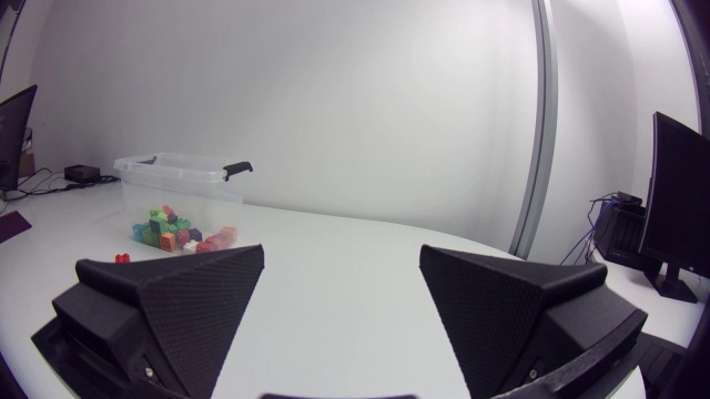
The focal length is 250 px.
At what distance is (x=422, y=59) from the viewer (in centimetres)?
71.8

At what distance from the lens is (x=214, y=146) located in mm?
777

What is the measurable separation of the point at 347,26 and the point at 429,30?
0.904 feet

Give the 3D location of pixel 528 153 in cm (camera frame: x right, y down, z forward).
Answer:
(70.1, -12.7, 77.4)

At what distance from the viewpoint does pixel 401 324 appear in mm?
329

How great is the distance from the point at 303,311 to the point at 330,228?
35.6 cm

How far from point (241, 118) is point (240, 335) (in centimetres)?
68.0

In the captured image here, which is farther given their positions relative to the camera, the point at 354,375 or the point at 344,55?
the point at 344,55

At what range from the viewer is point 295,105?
2.467 ft

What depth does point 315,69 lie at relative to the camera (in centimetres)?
72.8

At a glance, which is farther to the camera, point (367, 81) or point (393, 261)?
point (367, 81)

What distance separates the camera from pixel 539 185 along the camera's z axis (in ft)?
1.797

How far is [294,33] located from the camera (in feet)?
2.301

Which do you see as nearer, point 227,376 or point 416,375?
point 227,376

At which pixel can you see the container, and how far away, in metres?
[179,171], 0.346 metres

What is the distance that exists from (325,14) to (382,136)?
0.453 m

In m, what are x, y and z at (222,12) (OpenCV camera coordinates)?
(-0.444, -0.632, 0.674)

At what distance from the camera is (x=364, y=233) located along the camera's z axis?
2.253 feet
